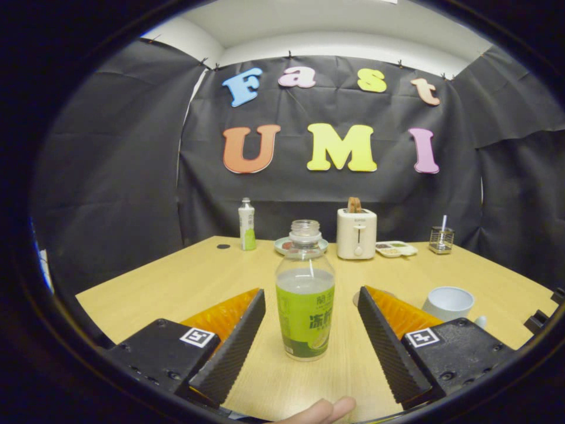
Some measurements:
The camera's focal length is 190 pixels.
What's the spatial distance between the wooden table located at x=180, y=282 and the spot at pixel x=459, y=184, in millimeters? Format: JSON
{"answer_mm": 1289}

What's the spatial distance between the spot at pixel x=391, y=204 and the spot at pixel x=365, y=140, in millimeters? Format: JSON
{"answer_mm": 378}

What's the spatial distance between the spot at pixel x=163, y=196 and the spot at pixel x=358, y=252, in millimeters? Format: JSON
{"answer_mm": 915}

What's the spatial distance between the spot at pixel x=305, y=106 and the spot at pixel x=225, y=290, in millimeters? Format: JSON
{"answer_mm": 970}

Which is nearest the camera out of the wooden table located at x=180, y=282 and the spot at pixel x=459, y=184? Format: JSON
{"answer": "wooden table located at x=180, y=282"}

